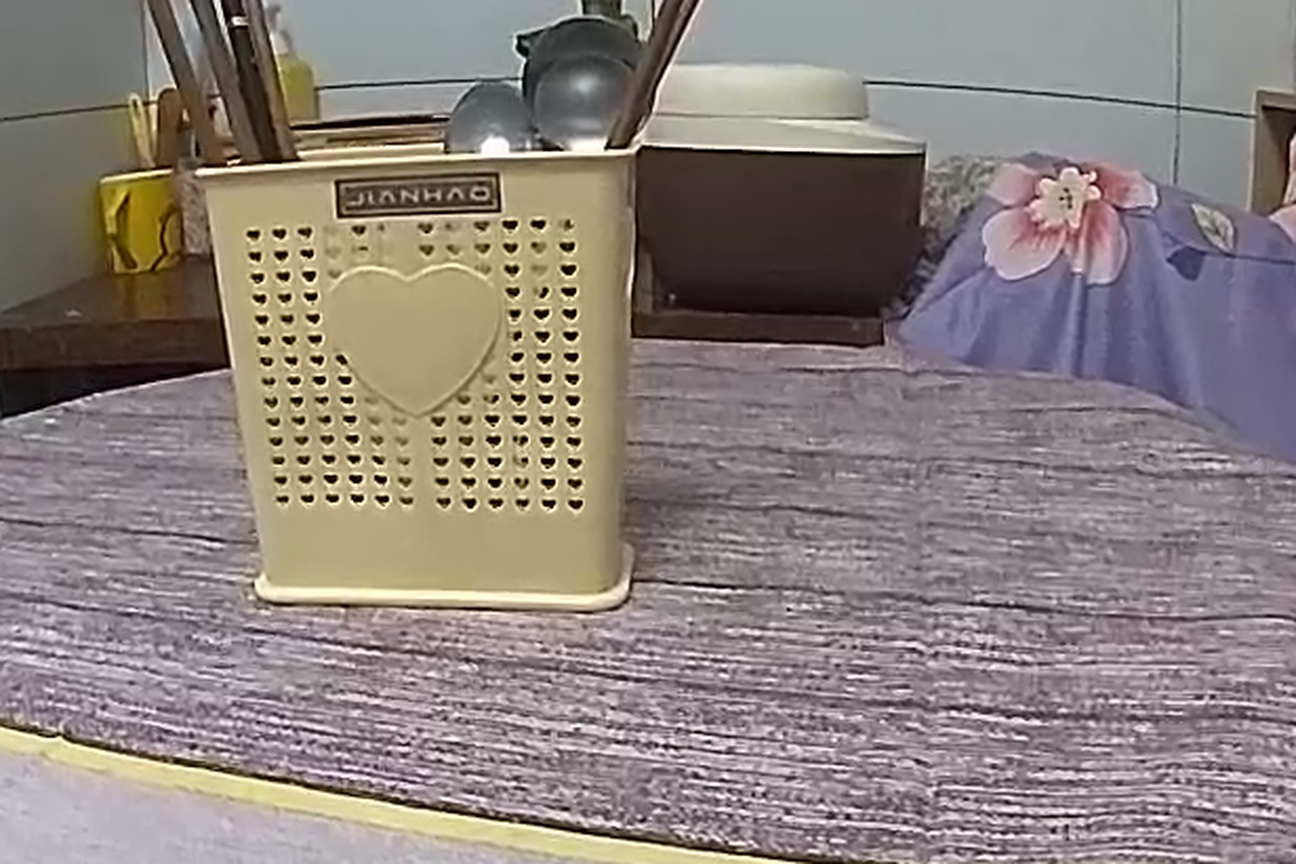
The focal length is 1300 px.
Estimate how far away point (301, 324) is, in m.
0.419
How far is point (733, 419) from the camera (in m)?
0.647
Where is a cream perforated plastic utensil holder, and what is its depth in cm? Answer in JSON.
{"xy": [423, 312], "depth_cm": 41.0}
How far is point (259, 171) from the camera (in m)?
0.399
